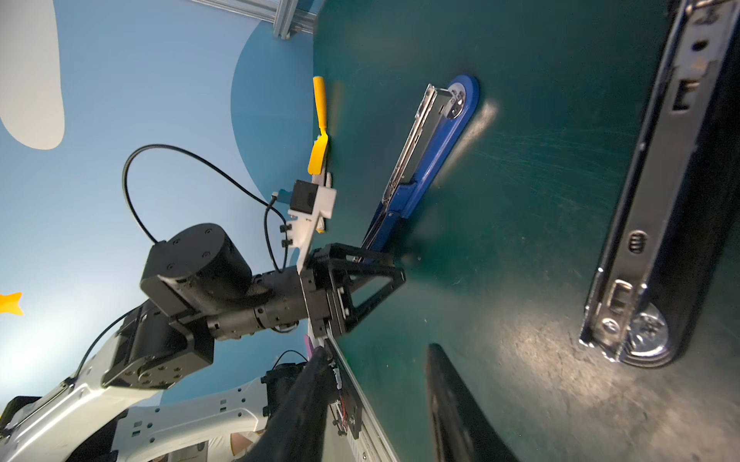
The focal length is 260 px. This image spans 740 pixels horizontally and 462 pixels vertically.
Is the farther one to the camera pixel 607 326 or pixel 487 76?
pixel 487 76

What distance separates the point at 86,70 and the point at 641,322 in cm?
89.5

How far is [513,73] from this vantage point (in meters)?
0.187

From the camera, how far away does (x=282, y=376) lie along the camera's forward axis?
1.548ft

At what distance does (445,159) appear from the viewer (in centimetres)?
25.1

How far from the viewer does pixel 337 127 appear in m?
0.527

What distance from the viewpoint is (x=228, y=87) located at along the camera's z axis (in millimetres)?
650

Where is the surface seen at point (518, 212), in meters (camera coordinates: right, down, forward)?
(0.105, 0.001, 0.186)

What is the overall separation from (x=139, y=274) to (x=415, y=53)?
759mm

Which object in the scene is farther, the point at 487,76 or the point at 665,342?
the point at 487,76

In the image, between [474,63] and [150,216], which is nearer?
[474,63]

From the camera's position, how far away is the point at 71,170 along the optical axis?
0.551 m

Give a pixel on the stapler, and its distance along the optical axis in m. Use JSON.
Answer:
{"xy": [656, 200], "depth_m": 0.105}

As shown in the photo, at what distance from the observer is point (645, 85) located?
0.126 m

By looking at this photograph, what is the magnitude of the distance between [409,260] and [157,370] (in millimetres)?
267

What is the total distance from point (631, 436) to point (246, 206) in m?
0.750

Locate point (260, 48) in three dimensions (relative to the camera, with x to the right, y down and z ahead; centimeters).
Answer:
(-28.8, -39.3, 66.8)

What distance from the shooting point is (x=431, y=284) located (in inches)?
10.80
